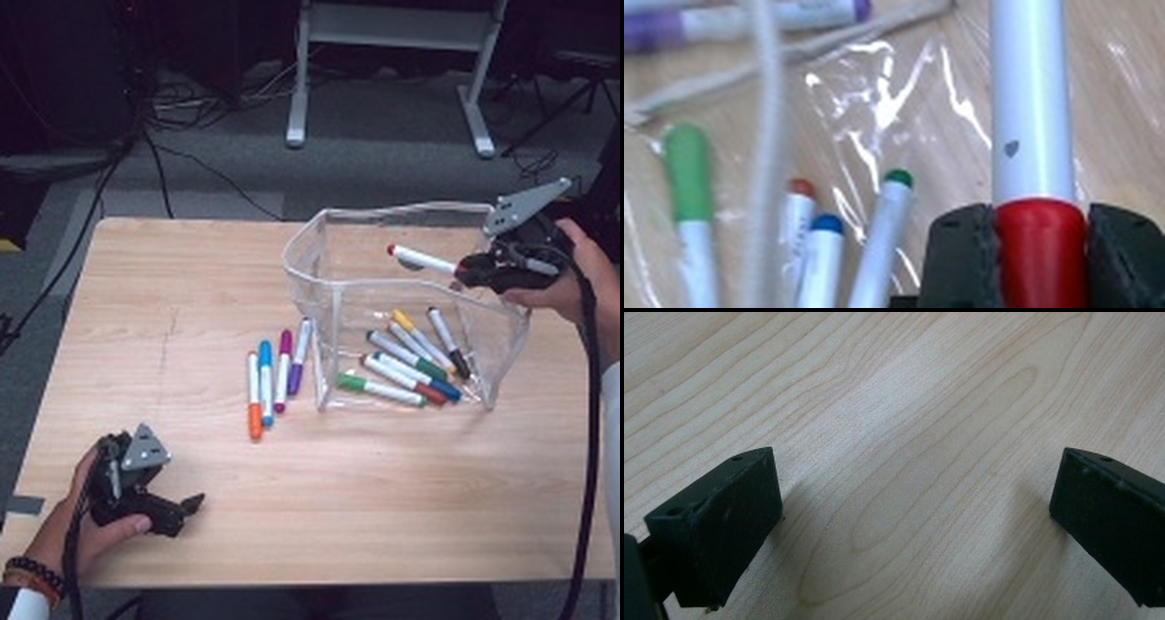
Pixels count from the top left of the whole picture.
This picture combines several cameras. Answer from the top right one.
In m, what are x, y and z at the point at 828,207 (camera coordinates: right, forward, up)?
(-0.030, 0.309, -0.026)

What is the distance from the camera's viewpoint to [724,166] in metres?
0.312

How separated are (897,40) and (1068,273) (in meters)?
0.271

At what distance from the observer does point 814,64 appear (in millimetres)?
340

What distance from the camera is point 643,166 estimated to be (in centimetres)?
30.8

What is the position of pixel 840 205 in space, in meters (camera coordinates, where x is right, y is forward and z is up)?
(-0.024, 0.311, -0.024)

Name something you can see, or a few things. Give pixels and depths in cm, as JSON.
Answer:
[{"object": "white barrel", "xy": [1028, 34], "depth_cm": 12.0}]

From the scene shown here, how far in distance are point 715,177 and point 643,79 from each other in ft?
0.197

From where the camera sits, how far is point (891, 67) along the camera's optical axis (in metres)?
0.344

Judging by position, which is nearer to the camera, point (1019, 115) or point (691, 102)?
point (1019, 115)

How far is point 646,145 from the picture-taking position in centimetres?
31.2

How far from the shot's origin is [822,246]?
28.8cm

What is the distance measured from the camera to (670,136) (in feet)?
1.021

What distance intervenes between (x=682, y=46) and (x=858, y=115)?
0.295 ft

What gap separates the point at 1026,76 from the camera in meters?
0.113

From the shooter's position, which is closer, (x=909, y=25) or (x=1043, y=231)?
(x=1043, y=231)

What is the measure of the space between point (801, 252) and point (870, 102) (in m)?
0.086

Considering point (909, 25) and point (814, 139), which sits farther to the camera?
point (909, 25)
